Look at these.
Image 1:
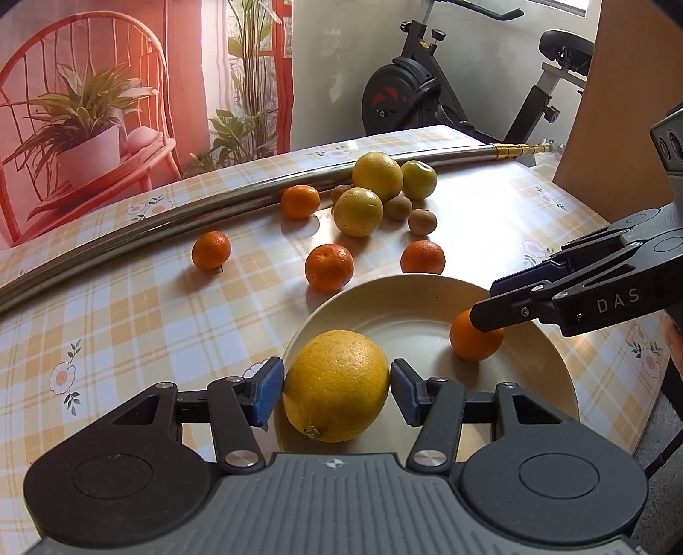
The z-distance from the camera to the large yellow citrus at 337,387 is 12.8 cm.
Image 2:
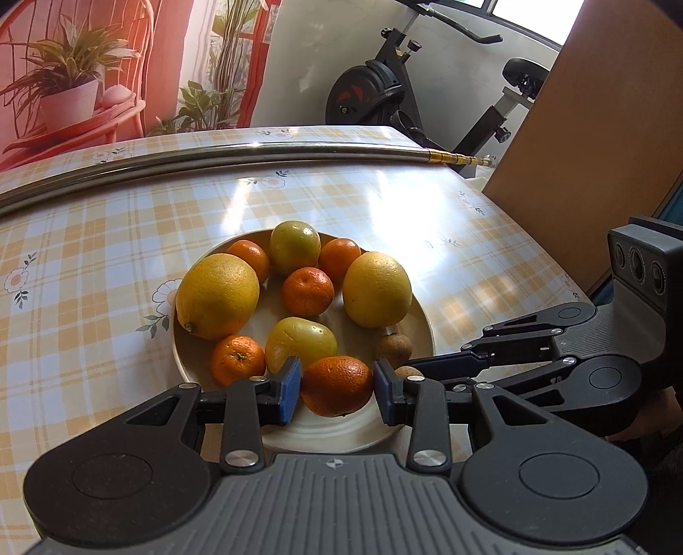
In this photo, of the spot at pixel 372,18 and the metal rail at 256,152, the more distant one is the spot at pixel 372,18.
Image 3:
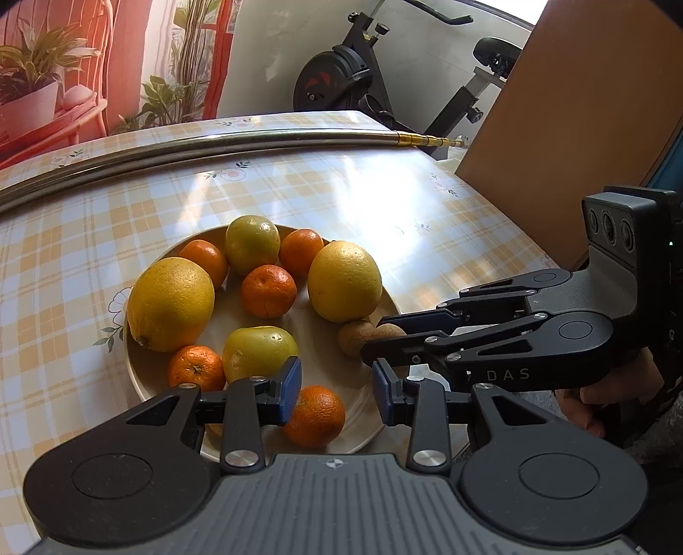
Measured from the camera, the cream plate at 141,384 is 15.1 cm away.
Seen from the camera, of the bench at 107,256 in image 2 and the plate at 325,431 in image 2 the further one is the bench.
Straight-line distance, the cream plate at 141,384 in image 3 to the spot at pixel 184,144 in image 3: 28.7 cm.
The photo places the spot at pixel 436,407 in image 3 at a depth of 8.2 cm.
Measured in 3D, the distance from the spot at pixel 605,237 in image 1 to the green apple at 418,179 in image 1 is 21.7 cm.
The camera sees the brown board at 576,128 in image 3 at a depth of 36.6 cm.
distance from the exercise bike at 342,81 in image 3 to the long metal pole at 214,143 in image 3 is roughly 100.9 cm
